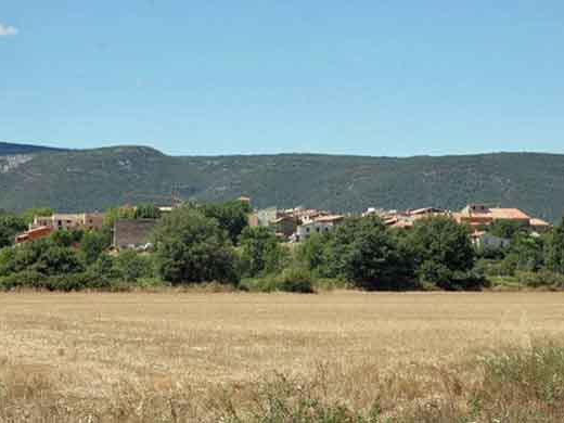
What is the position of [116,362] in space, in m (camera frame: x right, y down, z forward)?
(-3.68, 3.37, 21.89)

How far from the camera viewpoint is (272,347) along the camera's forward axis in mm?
26848

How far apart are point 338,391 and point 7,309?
3380 cm

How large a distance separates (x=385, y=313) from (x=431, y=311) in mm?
3402

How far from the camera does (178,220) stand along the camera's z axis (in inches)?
2821

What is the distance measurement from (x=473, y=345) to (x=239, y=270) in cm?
5211

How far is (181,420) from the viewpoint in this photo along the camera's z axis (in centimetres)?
1259

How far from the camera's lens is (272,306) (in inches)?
2083

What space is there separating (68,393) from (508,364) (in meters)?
7.19

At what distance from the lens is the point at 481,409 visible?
12987mm

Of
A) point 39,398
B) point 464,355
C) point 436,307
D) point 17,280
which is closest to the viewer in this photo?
point 39,398

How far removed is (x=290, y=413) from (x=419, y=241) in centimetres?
6842

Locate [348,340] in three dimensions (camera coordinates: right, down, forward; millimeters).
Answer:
(2049, 3948, 30151)

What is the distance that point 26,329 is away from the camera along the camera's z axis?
33222 millimetres

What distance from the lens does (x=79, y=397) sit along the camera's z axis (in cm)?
1590

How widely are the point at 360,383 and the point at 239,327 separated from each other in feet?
66.9

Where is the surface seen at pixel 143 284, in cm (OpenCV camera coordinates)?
(-977, 517, 6949)

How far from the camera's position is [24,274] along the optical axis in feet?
214

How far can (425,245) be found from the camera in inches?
3108

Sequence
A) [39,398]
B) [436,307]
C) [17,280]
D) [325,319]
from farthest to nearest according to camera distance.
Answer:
[17,280]
[436,307]
[325,319]
[39,398]

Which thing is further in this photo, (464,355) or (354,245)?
(354,245)

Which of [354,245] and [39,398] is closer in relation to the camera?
[39,398]

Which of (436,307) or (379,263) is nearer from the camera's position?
(436,307)
